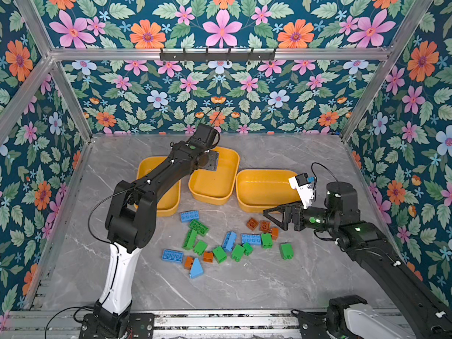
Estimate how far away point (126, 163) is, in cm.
113.0
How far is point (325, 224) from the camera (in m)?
0.66
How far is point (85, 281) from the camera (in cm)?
83.8
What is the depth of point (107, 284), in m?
0.63
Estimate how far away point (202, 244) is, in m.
0.90
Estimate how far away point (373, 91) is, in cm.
104.5
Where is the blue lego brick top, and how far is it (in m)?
(187, 216), 0.956 m
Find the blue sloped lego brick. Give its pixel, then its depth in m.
(196, 271), 0.830 m
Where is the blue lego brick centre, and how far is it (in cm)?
(229, 241), 88.1 cm
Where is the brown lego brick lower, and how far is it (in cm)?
(208, 256), 87.5 cm
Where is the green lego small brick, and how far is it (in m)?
(238, 250), 0.869 m
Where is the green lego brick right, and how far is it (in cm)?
(287, 251), 89.1 cm
